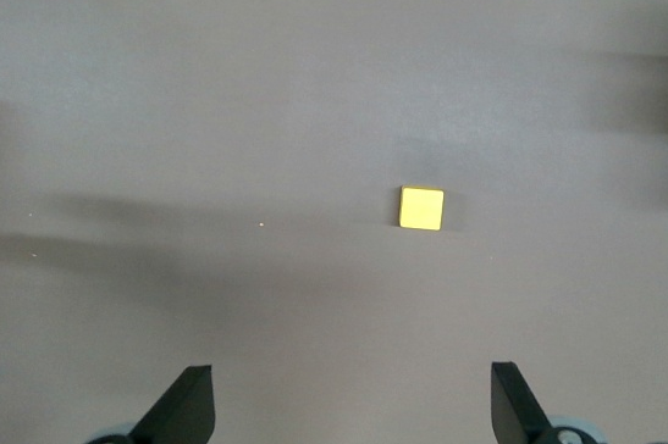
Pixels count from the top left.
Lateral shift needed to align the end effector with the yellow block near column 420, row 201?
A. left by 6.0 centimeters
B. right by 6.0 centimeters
B. right by 6.0 centimeters
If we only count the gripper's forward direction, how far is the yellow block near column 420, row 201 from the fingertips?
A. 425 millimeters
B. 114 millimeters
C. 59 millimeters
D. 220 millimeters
A. 425 millimeters
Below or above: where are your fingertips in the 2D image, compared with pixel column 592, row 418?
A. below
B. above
B. above
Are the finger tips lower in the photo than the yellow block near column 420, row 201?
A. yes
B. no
A. yes
